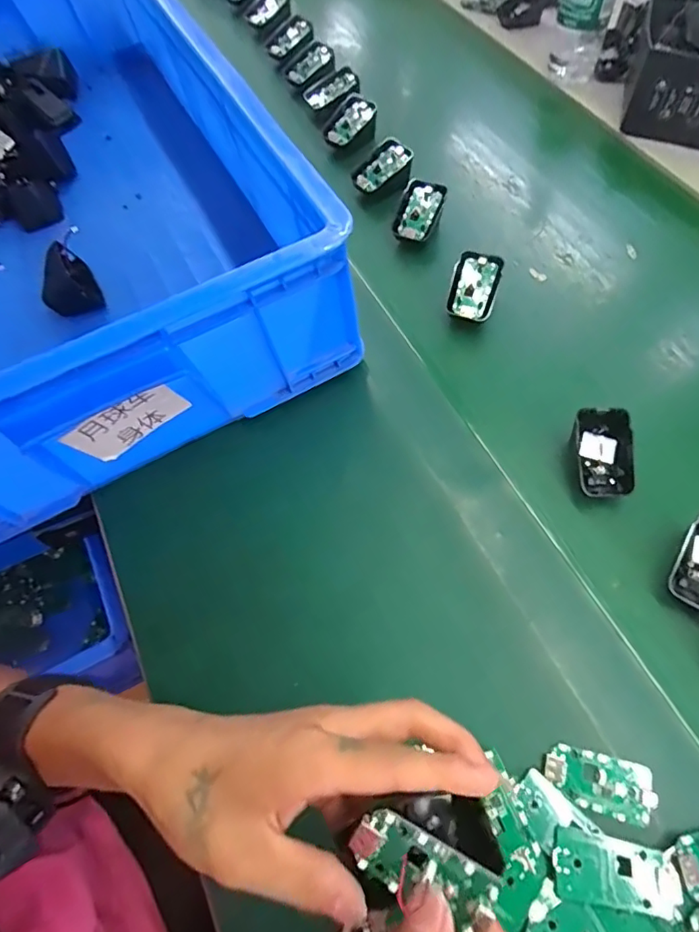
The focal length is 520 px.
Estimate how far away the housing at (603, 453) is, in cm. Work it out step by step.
Edges: (603, 409), (603, 499)
Real size ≈ 7.0 cm
Size in pixels = 499 - 409 = 90 px
Distance = focal length × real size / size in pixels = 520 × 7.0 / 90 = 40.4 cm
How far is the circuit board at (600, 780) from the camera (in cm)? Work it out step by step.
Edges: (542, 766), (658, 803)
Real size ≈ 7.4 cm
Size in pixels = √((658 - 542)² + (803 - 766)²) = 122 px
Distance = focal length × real size / size in pixels = 520 × 7.4 / 122 = 31.5 cm
